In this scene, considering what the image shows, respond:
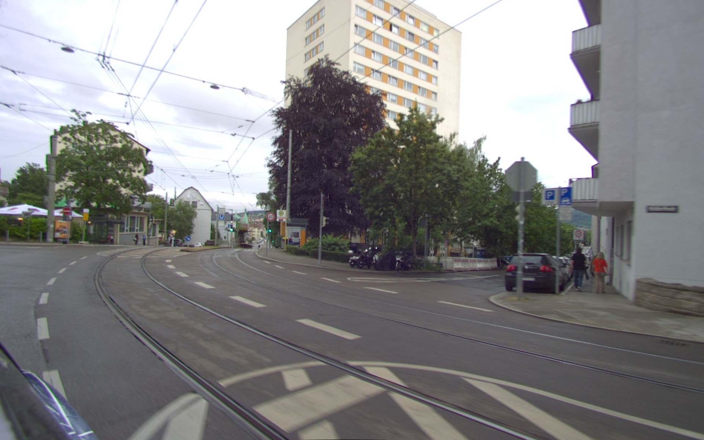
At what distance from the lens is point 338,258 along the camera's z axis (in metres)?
26.4

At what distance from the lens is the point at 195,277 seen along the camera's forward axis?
11806 mm

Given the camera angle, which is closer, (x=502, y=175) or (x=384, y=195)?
(x=384, y=195)

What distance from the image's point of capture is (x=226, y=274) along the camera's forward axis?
13.2m

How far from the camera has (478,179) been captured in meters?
35.8

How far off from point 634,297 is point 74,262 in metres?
19.2

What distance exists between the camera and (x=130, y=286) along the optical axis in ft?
31.2

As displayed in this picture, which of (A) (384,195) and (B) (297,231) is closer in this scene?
(A) (384,195)

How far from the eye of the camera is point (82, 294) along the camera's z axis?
8069 mm

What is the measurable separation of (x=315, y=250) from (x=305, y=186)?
12892 millimetres

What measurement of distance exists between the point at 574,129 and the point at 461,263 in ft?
52.6

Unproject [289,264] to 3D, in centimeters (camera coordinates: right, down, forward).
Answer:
(-308, 244, 1989)

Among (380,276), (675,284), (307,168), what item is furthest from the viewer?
(307,168)

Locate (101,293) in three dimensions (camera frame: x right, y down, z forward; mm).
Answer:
(-5614, 1659, 8372)

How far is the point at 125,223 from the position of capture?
47.0 metres

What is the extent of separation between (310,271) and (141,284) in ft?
24.4

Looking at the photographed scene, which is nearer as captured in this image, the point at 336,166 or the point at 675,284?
the point at 675,284

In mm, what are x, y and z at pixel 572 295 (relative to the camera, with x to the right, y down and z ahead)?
(7118, 2346, 11514)

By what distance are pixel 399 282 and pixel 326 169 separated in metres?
22.1

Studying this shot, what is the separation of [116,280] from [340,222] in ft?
92.2

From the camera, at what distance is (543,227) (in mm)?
50213

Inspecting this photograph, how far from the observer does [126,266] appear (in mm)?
13916

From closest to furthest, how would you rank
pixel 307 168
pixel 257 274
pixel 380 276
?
pixel 257 274 < pixel 380 276 < pixel 307 168
